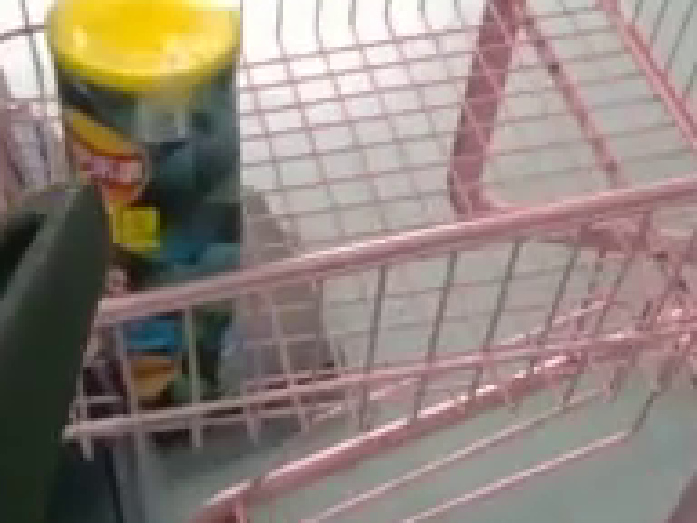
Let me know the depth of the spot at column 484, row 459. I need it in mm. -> 1234 millimetres
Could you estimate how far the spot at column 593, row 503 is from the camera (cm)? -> 119.7 centimetres
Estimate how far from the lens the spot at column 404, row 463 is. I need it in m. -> 1.227 metres
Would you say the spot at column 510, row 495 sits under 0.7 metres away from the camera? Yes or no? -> no
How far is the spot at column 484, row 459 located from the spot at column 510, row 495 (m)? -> 0.048 metres
